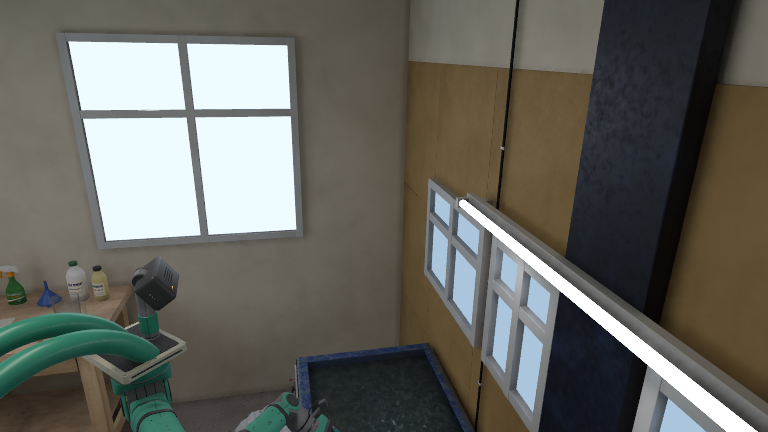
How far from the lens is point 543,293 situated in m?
1.380

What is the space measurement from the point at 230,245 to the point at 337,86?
113.9 centimetres

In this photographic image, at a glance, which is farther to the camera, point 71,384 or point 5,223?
point 71,384

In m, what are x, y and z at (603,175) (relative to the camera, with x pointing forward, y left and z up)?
(1.030, -0.479, 0.088)

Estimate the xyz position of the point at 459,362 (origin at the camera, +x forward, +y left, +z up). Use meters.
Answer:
(2.137, -0.342, -0.664)

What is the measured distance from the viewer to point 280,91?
2612 millimetres

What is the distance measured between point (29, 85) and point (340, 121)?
1.571m

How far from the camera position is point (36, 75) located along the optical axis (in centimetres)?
235.3

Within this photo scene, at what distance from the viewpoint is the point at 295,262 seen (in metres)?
2.967

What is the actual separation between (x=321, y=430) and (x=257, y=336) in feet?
5.905

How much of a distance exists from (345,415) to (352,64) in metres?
1.822

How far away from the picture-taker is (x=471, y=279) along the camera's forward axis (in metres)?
1.921

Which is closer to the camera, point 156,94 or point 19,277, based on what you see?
point 156,94

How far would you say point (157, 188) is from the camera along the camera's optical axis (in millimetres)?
2641

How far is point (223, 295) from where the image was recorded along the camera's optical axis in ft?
9.636

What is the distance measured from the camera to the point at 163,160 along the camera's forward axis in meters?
2.600

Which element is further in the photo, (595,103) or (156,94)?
(156,94)

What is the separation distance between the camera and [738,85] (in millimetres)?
769

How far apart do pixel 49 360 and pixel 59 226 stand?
190.1 cm

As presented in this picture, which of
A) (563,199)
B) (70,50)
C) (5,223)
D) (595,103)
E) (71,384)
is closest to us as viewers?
(595,103)

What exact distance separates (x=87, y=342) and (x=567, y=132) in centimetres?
129.1

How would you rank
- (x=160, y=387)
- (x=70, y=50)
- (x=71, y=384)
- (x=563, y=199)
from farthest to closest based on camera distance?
(x=71, y=384) → (x=70, y=50) → (x=160, y=387) → (x=563, y=199)

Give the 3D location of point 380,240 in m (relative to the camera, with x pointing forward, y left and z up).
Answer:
(3.041, 0.023, -0.158)
